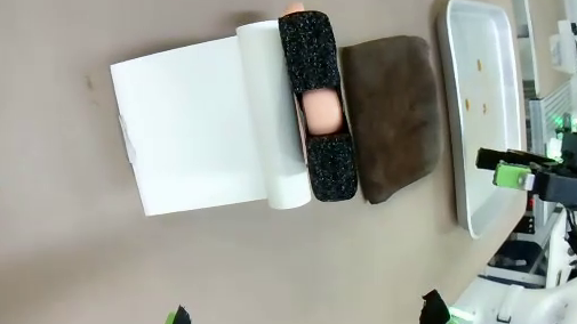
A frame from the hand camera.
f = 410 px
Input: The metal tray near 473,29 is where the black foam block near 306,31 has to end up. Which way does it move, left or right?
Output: Right
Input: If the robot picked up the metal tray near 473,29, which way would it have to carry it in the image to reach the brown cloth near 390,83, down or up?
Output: Down
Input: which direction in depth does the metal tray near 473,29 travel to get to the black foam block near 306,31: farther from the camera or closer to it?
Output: Closer
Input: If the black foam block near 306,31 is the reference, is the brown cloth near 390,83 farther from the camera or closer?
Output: Farther
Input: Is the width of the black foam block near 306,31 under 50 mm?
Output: Yes
